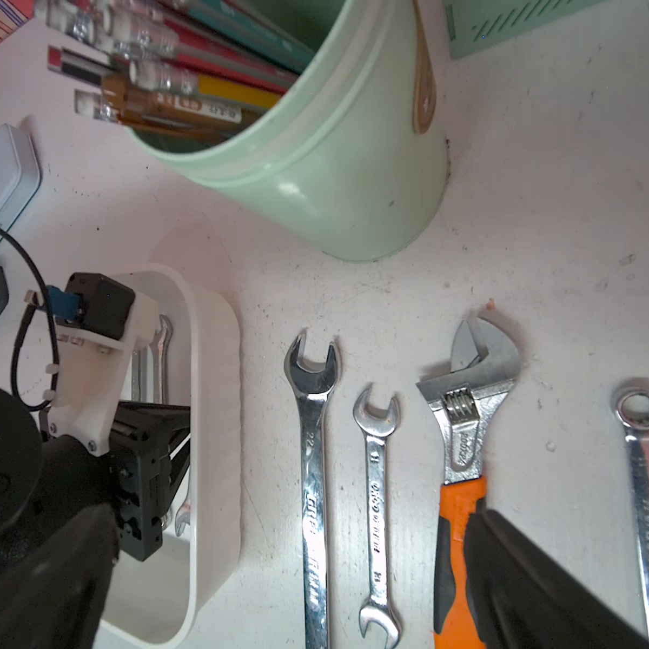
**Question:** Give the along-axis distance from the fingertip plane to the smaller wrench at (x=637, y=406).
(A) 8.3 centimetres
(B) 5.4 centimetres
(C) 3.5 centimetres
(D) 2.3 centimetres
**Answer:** A

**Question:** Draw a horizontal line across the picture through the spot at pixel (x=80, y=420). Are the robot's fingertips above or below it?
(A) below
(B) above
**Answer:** A

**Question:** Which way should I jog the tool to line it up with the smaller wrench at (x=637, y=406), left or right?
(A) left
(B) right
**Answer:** B

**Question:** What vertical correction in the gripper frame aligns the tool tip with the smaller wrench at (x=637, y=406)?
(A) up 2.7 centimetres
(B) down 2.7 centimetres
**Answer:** B

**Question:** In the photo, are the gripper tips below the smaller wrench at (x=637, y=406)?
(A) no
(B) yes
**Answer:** B

